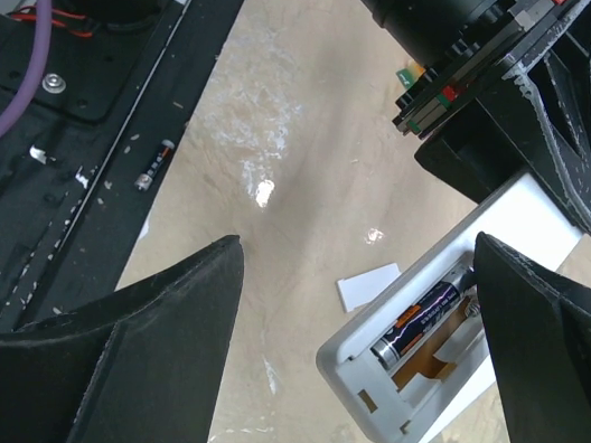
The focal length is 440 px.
### Going 4 centimetres along the direction the fingers point: short of the small white cover at (368, 286) still? True or false? If something is missing from the image, reply None.
True.

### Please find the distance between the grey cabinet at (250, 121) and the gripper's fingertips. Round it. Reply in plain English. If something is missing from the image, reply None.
None

### Find a remote. Give the pixel, then the depth in centimeters. If something is missing from the image, reply None.
(424, 369), 13 centimetres

